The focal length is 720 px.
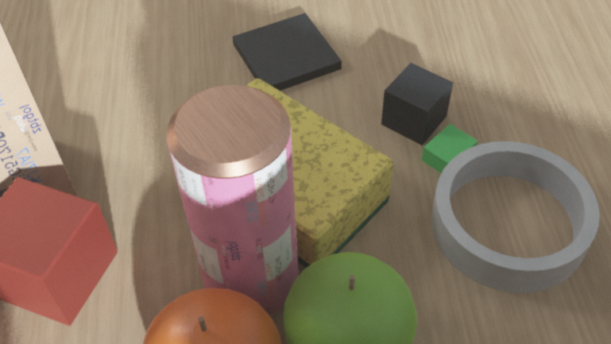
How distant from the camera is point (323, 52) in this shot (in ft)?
1.705

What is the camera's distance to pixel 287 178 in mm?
320

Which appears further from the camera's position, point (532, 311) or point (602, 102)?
point (602, 102)

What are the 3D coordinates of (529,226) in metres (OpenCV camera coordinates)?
(0.134, 0.033, 0.432)

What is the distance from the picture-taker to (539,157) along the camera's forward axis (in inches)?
17.10

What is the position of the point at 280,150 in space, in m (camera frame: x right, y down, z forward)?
(-0.011, -0.009, 0.301)

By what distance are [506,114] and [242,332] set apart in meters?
0.256

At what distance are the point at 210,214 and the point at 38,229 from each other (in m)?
0.114

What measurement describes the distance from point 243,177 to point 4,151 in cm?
17.0

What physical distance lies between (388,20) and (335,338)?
29.7 centimetres

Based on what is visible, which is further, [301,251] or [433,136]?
[433,136]

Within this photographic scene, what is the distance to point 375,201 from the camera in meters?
0.425

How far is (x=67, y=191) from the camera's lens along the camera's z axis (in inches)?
17.27

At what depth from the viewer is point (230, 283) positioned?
0.362 meters

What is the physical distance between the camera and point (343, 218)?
399 millimetres

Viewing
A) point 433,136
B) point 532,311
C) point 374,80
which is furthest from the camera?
point 374,80

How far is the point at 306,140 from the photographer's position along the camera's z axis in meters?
0.427

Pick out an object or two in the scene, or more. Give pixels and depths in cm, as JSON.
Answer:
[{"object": "can", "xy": [238, 190], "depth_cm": 30.1}, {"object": "cube", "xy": [41, 250], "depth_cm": 36.7}, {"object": "block", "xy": [446, 147], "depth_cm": 45.5}, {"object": "tile", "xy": [287, 52], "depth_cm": 52.0}]
